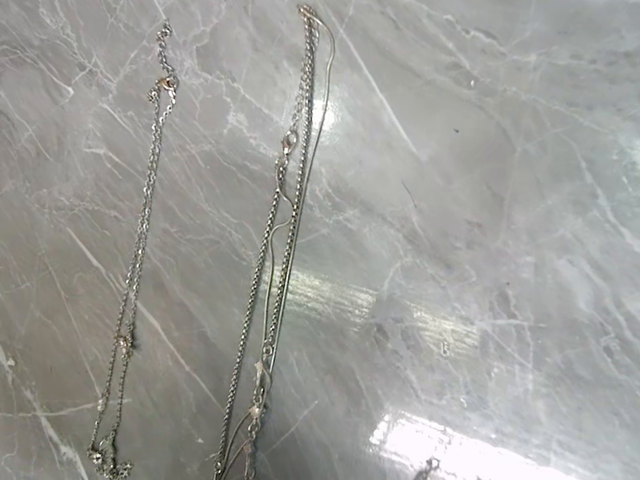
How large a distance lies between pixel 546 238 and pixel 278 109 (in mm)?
120

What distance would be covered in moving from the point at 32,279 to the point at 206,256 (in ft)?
0.40

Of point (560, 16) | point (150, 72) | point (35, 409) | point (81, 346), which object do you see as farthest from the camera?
point (35, 409)

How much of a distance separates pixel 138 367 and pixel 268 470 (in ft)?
0.28

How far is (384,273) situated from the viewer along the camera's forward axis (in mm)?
198

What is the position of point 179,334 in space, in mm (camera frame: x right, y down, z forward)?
(-67, 43, 250)

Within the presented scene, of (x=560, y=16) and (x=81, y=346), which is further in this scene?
(x=81, y=346)

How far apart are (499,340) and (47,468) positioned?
0.898ft

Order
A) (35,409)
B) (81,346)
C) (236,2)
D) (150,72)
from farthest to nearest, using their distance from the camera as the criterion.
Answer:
(35,409) > (81,346) > (150,72) > (236,2)

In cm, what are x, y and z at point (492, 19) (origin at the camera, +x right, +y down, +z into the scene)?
(6.2, -7.4, 17.0)

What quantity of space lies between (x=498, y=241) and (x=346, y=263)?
6.3 centimetres

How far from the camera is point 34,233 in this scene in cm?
29.1

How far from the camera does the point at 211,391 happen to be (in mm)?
244

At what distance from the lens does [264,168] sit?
219 millimetres

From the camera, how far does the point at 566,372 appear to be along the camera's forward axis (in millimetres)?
168

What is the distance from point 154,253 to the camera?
25.3 cm

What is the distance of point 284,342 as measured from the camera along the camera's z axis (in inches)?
8.77

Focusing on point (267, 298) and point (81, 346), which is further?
point (81, 346)

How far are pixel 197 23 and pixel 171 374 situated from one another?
157 millimetres

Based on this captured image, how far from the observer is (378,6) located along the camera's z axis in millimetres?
189

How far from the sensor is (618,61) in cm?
15.2

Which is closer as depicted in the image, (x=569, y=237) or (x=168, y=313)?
(x=569, y=237)

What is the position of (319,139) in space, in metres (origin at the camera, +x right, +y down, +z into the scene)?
(0.001, -0.039, 0.206)
